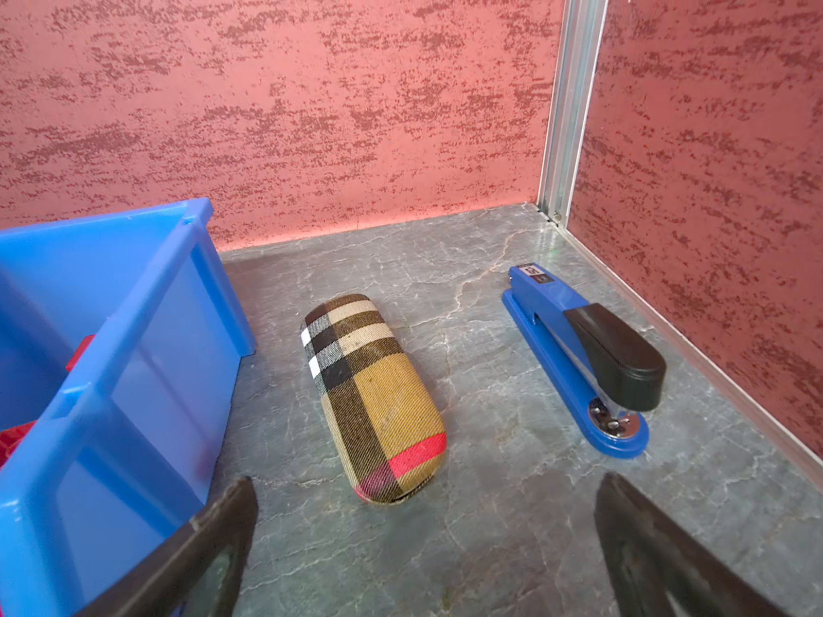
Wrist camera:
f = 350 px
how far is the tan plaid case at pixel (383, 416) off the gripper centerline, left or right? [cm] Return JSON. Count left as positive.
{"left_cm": 2}

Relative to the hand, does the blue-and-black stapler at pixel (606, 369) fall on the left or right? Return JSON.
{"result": "right"}

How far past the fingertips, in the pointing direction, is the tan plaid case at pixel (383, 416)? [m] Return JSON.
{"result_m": 0.08}

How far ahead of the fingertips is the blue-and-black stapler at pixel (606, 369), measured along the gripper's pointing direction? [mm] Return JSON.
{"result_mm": 92}

